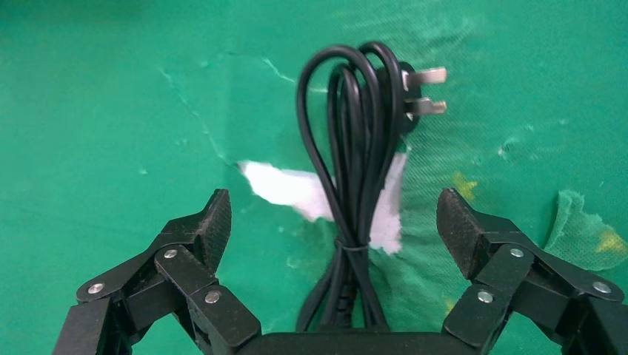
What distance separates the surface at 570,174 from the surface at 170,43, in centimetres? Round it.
33 cm
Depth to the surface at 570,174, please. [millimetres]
216 mm
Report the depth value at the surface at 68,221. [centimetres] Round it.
33 cm
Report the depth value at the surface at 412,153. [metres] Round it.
0.24 m
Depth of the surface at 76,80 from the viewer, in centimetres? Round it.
31 cm
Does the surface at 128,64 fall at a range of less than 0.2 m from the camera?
no
